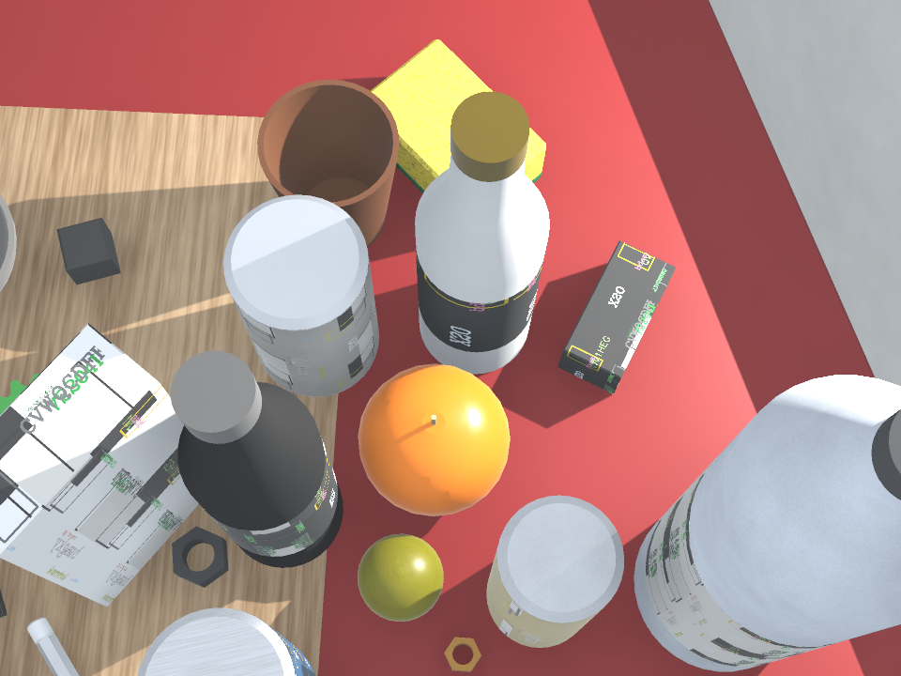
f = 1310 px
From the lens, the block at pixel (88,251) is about 0.70 m away.
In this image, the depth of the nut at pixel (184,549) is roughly 0.66 m.
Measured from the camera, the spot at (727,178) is 0.74 m away.
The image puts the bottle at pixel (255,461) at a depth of 0.51 m.
